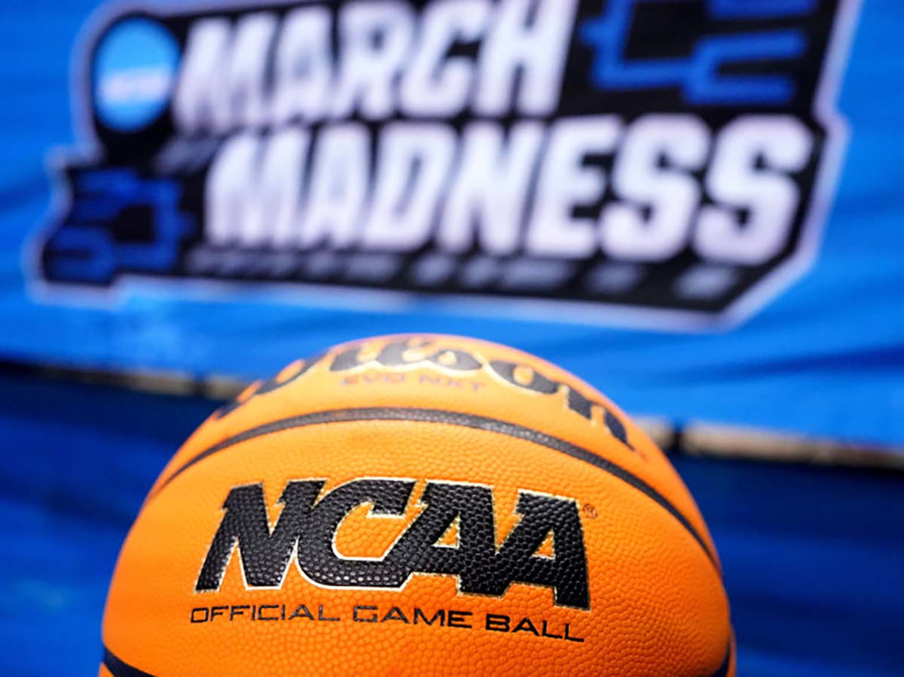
By my estimate, pixel 372,399 is 0.48 metres from the camera.
Straight-line distance, the orange basketball at pixel 416,529 to pixel 206,525: 0.09 metres.
The scene depth at pixel 206,525 is 0.46 metres.
The orange basketball at pixel 416,529 lies at roughly 0.43 metres from the camera.
The 3D distance between pixel 550,520 and pixel 202,501 comes to 0.14 metres.
Looking through the camera, pixel 202,501 is about 0.47 metres away.
Pixel 550,520 is at a depth of 0.44 metres.
